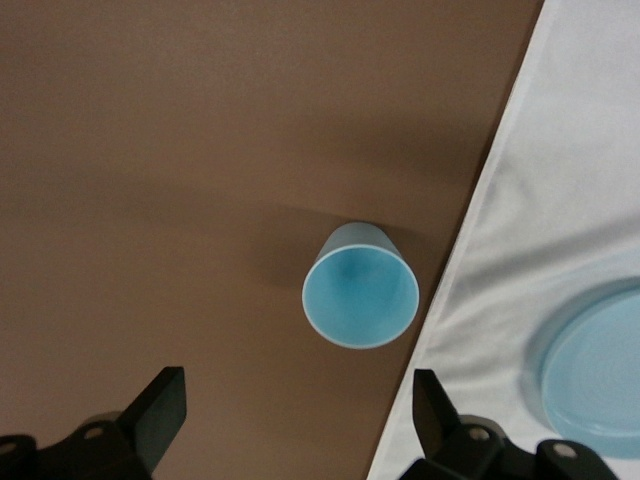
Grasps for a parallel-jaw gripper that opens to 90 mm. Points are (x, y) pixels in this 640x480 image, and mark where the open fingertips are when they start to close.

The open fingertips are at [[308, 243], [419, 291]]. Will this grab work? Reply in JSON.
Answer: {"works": true}

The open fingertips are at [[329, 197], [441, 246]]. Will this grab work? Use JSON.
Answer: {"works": false, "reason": "slips"}

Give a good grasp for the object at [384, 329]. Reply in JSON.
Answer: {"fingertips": [[297, 287], [421, 278]]}

